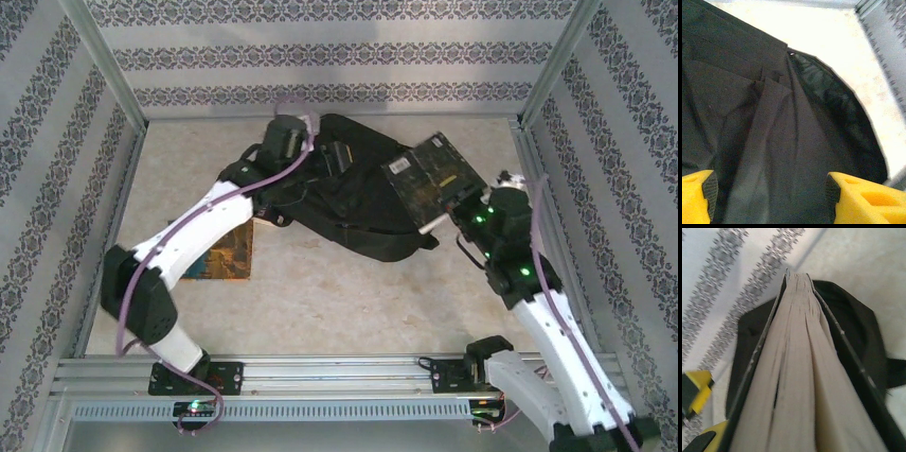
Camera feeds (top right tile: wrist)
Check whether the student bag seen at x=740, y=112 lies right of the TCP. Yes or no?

no

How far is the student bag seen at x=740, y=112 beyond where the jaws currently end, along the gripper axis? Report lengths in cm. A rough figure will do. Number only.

11

